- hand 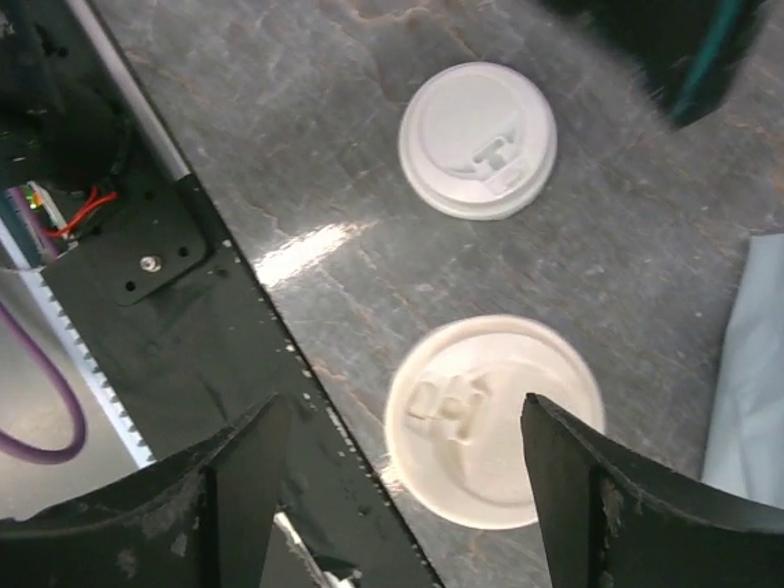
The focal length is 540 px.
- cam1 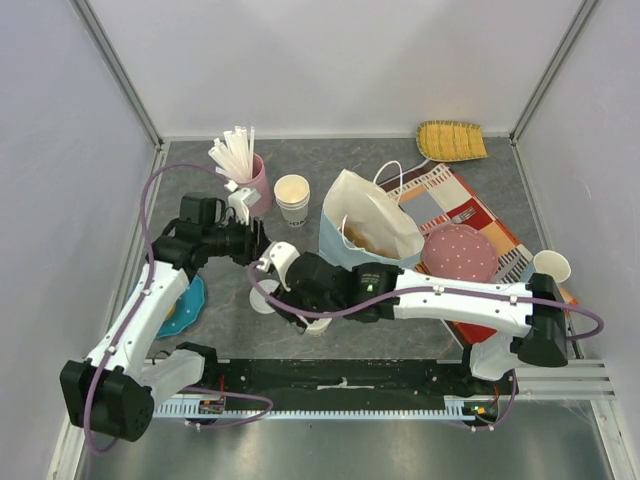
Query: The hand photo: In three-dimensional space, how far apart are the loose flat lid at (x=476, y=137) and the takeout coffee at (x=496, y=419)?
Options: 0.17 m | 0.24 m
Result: 0.17 m
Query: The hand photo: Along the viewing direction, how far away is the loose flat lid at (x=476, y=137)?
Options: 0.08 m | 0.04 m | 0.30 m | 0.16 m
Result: 0.30 m
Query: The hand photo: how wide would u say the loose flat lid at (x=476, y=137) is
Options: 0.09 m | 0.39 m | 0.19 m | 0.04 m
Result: 0.09 m
